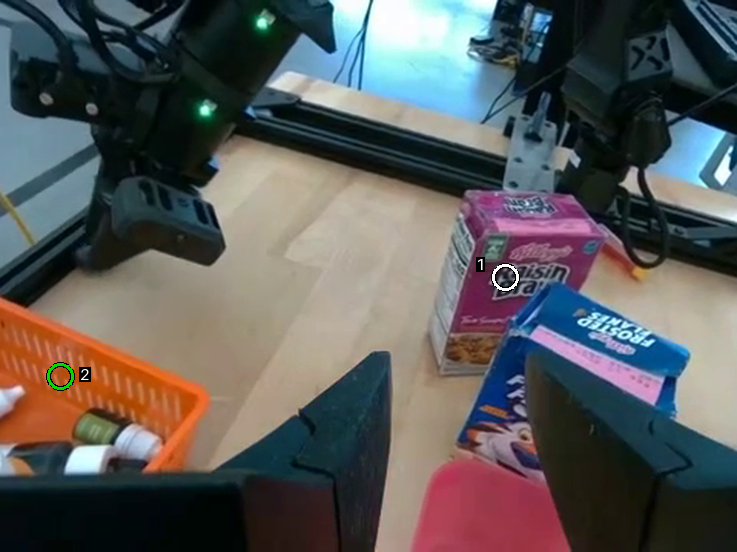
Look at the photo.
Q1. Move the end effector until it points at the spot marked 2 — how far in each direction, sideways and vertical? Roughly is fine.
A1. Go 0.19 m left and 0.08 m down.

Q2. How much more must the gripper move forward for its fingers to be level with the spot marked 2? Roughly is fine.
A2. Roughly 0.13 m.

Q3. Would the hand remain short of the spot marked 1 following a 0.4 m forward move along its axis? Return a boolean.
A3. false

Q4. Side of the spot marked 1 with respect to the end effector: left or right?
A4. The spot marked 1? right.

